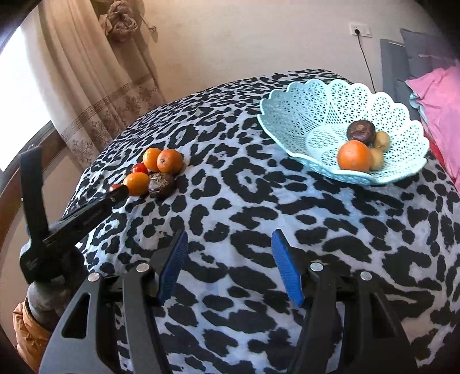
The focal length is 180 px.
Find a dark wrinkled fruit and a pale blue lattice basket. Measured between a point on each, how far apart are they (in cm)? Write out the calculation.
Dark wrinkled fruit: at (162, 182), depth ≈ 22.4 cm
Pale blue lattice basket: at (309, 117), depth ≈ 23.3 cm
Difference across the image ≈ 23.3 cm
Depth difference = 23.3 - 22.4 = 0.9 cm
Total distance = sqrt(difference across the image^2 + depth difference^2) = sqrt(23.3^2 + 0.9^2) = 23.3 cm
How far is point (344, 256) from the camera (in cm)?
11.4
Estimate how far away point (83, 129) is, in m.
0.555
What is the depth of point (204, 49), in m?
0.901
